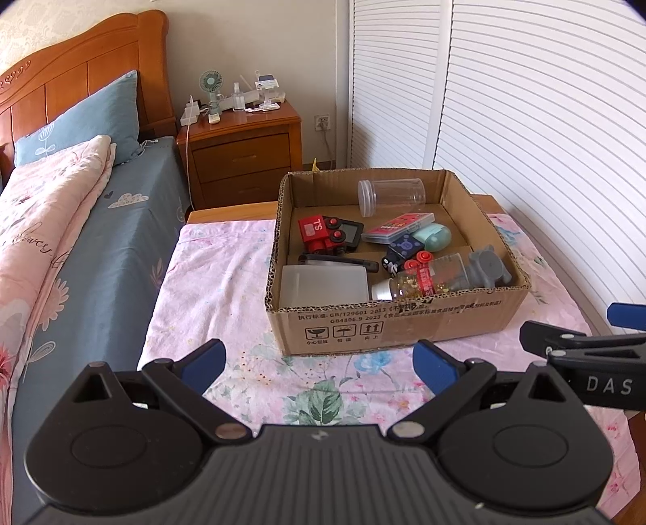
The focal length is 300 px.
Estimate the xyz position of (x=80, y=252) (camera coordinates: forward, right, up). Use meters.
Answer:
(0.551, -0.570, 0.046)

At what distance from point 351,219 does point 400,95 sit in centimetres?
75.4

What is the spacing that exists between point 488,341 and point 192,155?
1095 mm

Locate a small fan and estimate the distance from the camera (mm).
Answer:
[210, 87], 1011 mm

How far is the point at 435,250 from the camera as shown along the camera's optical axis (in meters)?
0.351

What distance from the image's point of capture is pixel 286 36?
1.073 m

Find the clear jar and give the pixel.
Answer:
(391, 197)

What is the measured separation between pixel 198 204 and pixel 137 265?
2.105 feet

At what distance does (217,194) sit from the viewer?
1150 mm

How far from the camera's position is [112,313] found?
0.441m

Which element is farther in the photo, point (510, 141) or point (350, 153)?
point (350, 153)

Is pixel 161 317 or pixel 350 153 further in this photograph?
pixel 350 153

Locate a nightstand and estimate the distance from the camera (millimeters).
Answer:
(242,149), 1043 millimeters

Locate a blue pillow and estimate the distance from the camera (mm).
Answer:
[89,117], 766 mm

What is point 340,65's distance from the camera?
1217mm

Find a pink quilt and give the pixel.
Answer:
(36, 210)

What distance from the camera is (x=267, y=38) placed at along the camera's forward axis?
41.59 inches

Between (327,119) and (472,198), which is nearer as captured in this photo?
(472,198)

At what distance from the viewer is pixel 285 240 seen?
35.7 centimetres

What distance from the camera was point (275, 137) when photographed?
1.047 metres

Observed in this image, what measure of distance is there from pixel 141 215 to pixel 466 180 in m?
0.834

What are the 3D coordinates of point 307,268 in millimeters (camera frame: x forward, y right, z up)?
(294, -12, 3)

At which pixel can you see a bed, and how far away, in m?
[101,225], 0.622 m
